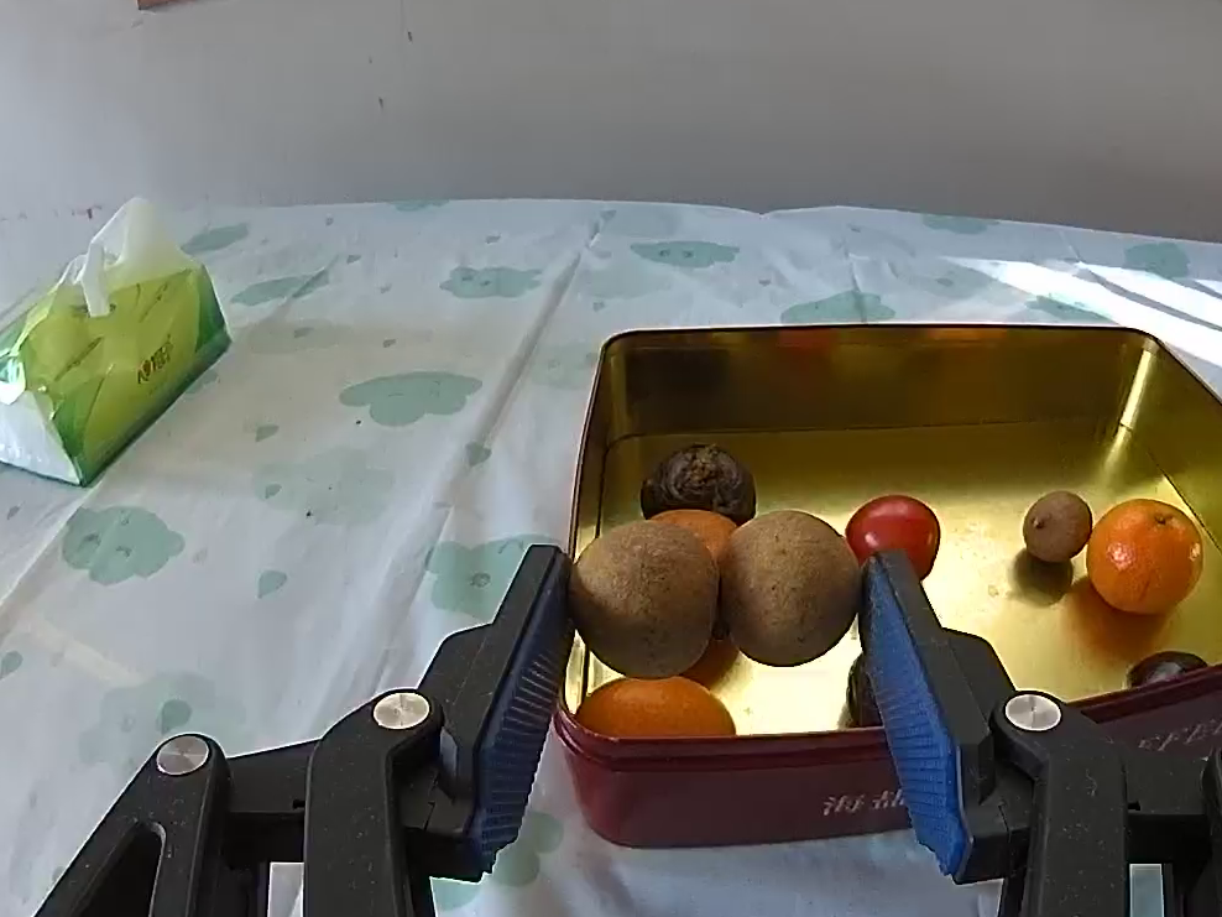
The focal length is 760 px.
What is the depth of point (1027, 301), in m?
0.432
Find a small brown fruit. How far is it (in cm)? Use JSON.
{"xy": [1058, 526], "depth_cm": 23.6}
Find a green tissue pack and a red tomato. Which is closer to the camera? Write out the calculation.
Green tissue pack: pixel (99, 347), depth ≈ 27.6 cm
Red tomato: pixel (893, 529), depth ≈ 23.0 cm
Comparison: 23.0 < 27.6
Closer: red tomato
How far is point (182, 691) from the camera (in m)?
0.183
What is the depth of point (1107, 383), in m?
0.309
